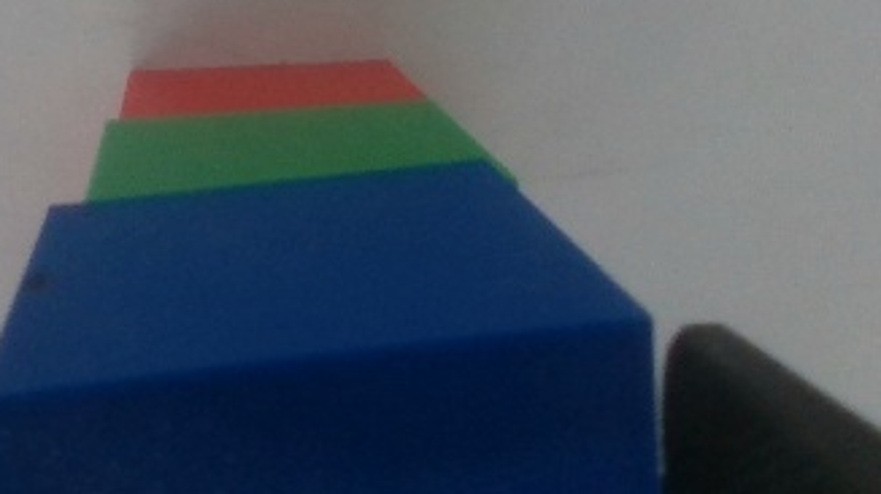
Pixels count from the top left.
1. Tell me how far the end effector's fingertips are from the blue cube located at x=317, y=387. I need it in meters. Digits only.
0.020
